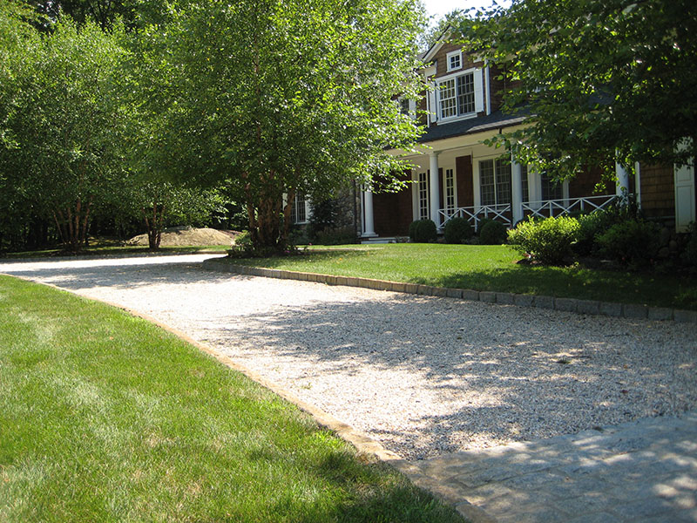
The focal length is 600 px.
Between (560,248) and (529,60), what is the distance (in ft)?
14.8

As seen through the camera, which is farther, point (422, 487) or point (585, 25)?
point (585, 25)

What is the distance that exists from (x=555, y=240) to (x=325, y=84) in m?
6.90

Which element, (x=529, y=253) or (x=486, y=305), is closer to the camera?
(x=486, y=305)

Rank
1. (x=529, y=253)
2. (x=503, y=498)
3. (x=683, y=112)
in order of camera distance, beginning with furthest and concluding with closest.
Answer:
1. (x=529, y=253)
2. (x=683, y=112)
3. (x=503, y=498)

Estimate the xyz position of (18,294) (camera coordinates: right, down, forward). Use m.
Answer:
(-5.43, 0.54, 9.84)

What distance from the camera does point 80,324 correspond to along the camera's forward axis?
6.75m

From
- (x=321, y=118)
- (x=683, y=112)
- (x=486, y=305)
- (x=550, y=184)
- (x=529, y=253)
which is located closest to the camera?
(x=683, y=112)

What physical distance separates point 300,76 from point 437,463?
12.9 m

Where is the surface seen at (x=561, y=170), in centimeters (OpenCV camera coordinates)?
(344, -147, 965)

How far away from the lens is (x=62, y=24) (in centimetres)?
2561

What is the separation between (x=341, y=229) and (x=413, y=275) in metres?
16.2

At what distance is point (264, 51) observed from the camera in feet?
48.1

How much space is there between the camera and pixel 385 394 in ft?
15.1

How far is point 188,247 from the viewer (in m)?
27.6

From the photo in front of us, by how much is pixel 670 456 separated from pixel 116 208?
27192 millimetres

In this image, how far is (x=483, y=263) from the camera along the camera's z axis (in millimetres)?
12531

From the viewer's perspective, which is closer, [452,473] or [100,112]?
[452,473]

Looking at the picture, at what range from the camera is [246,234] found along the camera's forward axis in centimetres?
2344

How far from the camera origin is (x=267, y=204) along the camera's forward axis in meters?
17.2

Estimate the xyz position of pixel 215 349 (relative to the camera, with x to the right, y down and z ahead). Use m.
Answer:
(-1.39, 0.92, 6.26)

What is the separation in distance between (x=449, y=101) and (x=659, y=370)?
19936 millimetres

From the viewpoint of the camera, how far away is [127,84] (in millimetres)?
16391
